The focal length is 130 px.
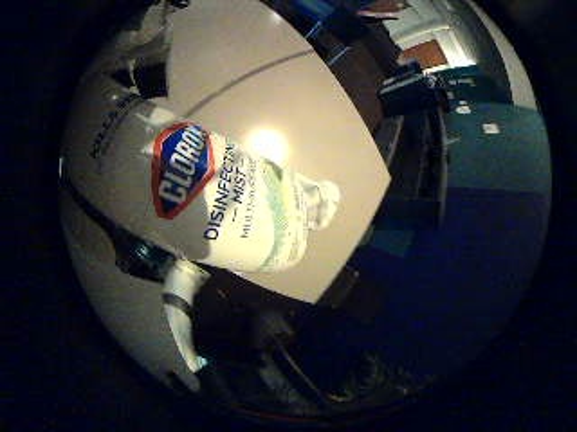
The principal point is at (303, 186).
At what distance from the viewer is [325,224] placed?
0.431m

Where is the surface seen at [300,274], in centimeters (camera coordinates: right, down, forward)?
(-1.6, 35.3, 45.1)

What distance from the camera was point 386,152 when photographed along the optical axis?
1.556 metres

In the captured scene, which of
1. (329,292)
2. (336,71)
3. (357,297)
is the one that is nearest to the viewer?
(329,292)

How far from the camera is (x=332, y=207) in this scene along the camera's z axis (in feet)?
1.466

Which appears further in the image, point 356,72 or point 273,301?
point 356,72

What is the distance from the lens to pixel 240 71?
323 millimetres

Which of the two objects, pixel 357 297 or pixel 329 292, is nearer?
pixel 329 292

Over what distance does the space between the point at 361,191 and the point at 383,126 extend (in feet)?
6.364

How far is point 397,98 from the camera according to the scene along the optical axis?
71.38 inches

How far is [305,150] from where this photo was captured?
454 millimetres

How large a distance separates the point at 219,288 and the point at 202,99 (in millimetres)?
1684

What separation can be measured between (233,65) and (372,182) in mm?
775

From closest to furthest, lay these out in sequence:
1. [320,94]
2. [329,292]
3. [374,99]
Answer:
1. [320,94]
2. [329,292]
3. [374,99]

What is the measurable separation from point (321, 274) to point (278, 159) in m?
0.499

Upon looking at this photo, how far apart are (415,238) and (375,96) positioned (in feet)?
8.335

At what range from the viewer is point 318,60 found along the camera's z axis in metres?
0.478

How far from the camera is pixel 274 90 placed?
38.9 centimetres

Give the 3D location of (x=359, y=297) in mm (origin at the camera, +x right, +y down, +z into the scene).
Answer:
(583, 1230, 1075)

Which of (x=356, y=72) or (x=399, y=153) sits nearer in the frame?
(x=399, y=153)

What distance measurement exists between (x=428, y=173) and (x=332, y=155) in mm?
1258

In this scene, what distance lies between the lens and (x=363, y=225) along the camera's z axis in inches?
24.93

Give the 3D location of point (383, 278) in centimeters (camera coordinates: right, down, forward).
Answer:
(80.4, 98.9, 106.6)
